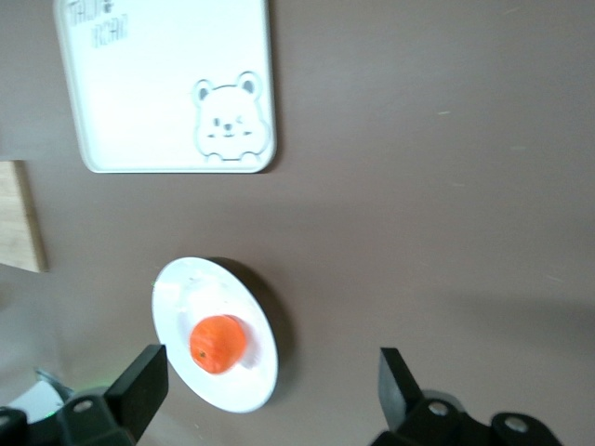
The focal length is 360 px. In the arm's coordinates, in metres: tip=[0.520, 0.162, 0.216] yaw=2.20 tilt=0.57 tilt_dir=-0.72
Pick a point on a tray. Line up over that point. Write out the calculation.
Tray: at (165, 85)
Where the gripper would land: (408, 238)
Gap right in the picture ~ -0.322 m
Gap up in the picture ~ 0.168 m
Picture right, in the arm's axes = (cos(yaw), sin(yaw)) = (cos(2.20), sin(2.20)) = (-0.589, 0.808)
Picture up, in the arm's axes = (-sin(yaw), cos(yaw)) = (-0.808, -0.589)
Move = gap right * picture right + gap up * picture up = -0.322 * (-0.589, 0.808) + 0.168 * (-0.808, -0.589) = (0.054, -0.359) m
Goal = tip + move = (0.520, 0.162) + (0.054, -0.359) = (0.574, -0.197) m
Distance to move = sqrt(0.054**2 + (-0.359)**2) = 0.363 m
Lined up before the move (within 0.02 m)? 0.363 >= 0.02, so no
